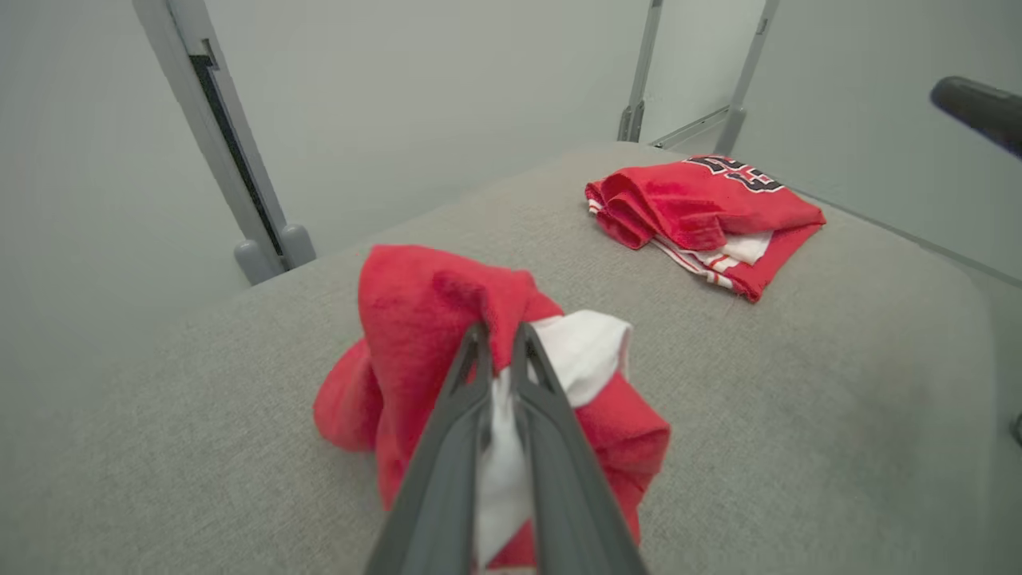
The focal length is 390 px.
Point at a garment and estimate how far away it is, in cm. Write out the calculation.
Pixel: (700, 206)
Endpoints: (614, 173), (793, 252)
Size in pixels = sqrt((793 - 614)^2 + (252 - 173)^2) = 196 px
Physical size ≈ 17.1 cm
Distance from the camera = focal length * physical size / size in pixels = 390 * 17.1 / 196 = 34.0 cm
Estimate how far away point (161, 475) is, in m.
0.199
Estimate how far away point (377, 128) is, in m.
0.631
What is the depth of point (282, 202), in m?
0.589
